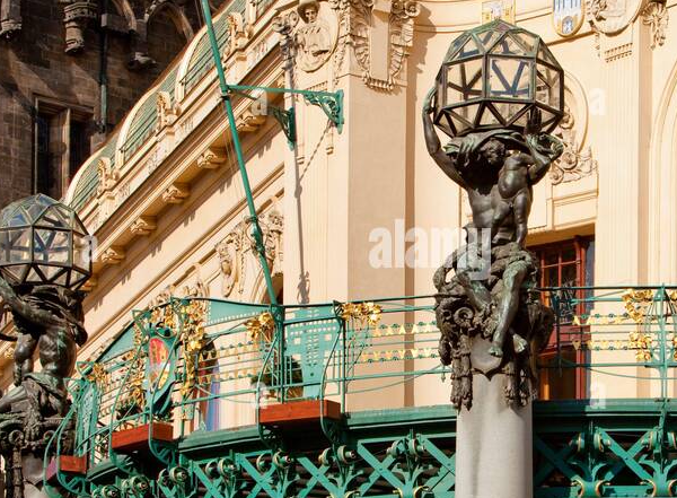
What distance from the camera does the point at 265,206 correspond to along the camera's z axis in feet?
108

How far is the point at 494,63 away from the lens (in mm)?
23269

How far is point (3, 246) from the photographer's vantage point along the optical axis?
28631mm

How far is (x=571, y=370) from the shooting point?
2956 cm

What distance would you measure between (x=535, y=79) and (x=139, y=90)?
36.0 meters

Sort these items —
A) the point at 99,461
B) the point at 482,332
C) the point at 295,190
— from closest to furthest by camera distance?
1. the point at 482,332
2. the point at 99,461
3. the point at 295,190

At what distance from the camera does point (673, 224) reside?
28680 mm

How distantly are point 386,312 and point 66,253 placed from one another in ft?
15.0

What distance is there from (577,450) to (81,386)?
6260mm

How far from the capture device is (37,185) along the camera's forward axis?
57231 mm

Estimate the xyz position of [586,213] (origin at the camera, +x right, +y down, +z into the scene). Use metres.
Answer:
(2.62, -0.37, 29.69)

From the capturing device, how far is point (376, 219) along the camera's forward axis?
30.6 m

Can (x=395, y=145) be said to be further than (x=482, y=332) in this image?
Yes

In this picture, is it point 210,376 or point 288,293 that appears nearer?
point 210,376

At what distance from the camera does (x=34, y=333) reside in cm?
2887

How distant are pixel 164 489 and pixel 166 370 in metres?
1.20

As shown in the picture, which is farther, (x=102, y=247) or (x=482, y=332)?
(x=102, y=247)

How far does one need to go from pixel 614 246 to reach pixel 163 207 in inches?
329

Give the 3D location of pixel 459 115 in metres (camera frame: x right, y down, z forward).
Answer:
(1.01, -1.10, 23.33)

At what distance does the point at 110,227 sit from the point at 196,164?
99.0 inches

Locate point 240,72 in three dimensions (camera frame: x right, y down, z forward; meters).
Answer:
(-1.17, -2.12, 34.01)

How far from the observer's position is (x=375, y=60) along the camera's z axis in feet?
102

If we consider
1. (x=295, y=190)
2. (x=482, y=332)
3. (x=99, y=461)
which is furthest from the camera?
(x=295, y=190)
